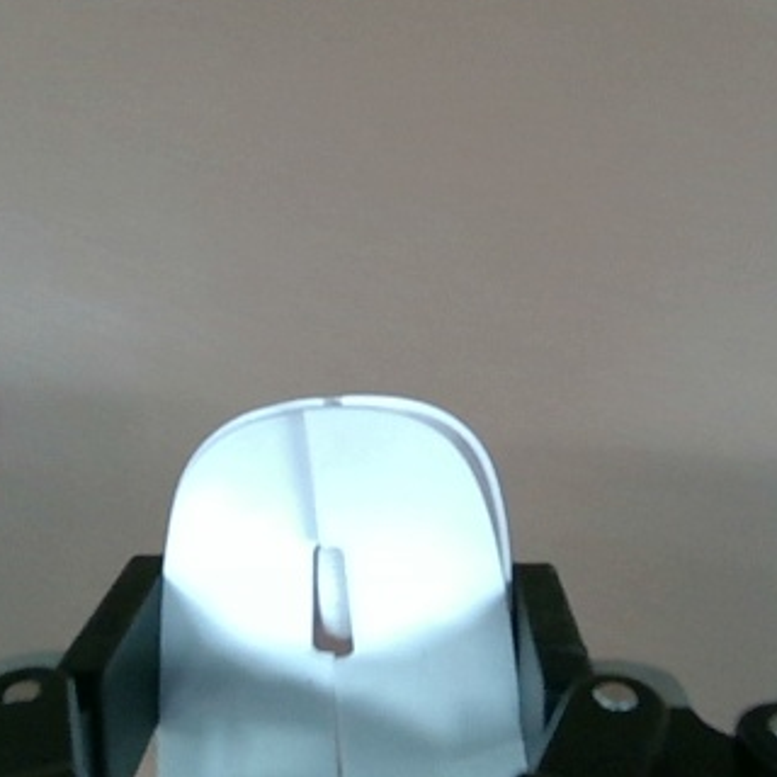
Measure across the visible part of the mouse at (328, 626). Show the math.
Actual size ~ 5.3 cm
Endpoints: (161, 626), (511, 626)
Size in the image = 511 - 161 = 350 px
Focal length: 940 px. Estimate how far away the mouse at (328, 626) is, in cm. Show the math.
Depth = focal length * actual size / size in the image = 940 * 5.3 / 350 = 14.2 cm
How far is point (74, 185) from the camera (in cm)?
33.7
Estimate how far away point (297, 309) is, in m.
0.328
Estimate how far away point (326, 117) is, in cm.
33.7
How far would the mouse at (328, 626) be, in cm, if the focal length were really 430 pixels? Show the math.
Depth = focal length * actual size / size in the image = 430 * 5.3 / 350 = 6.5 cm
